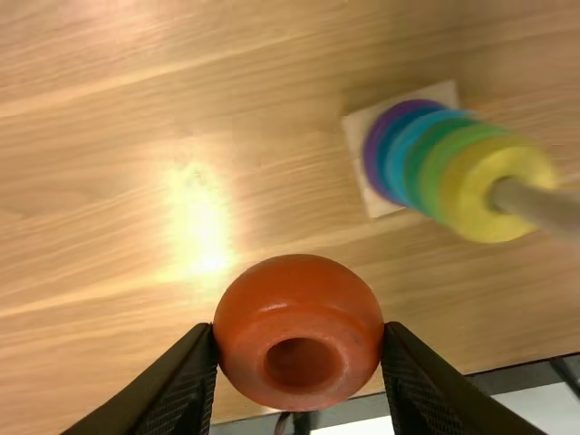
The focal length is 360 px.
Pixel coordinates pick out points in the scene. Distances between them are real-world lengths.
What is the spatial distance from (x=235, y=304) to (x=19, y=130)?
0.284 meters

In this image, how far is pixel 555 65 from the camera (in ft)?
0.882

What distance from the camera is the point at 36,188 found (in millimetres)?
288

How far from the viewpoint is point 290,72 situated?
26.5 cm

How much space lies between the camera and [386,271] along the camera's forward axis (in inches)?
12.67

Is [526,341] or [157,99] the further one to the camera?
[526,341]

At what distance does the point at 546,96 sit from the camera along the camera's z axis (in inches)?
10.87

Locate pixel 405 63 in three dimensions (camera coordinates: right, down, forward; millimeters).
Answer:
(85, -114, 265)

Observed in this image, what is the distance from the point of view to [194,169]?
0.286 meters

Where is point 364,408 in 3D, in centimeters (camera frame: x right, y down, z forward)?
(7.9, 21.2, 38.7)

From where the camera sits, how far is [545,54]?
0.873ft

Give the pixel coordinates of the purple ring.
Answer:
(372, 150)

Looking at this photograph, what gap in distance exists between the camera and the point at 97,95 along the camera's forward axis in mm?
266

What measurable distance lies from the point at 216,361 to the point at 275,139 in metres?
0.228

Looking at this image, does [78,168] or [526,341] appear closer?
[78,168]

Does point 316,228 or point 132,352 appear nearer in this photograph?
point 316,228

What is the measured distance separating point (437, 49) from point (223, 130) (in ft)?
0.567

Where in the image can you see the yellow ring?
[477, 194]

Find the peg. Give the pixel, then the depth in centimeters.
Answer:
(529, 207), 13.9 centimeters

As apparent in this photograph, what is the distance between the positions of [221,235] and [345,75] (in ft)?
0.537

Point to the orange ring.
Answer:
[302, 304]
